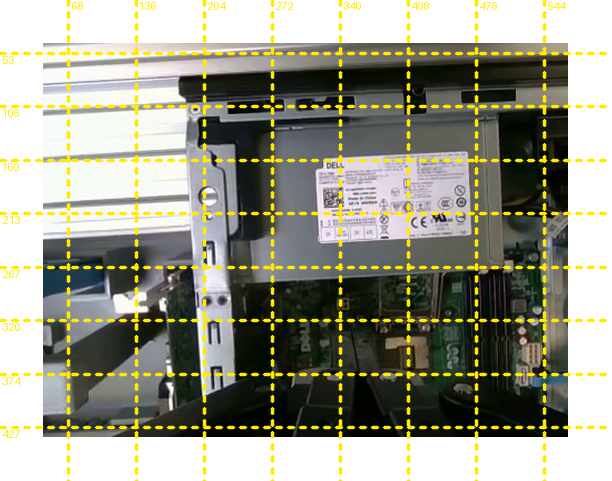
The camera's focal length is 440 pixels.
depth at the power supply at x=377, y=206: 22 cm
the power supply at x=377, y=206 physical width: 8 cm
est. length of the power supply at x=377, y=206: 12 cm
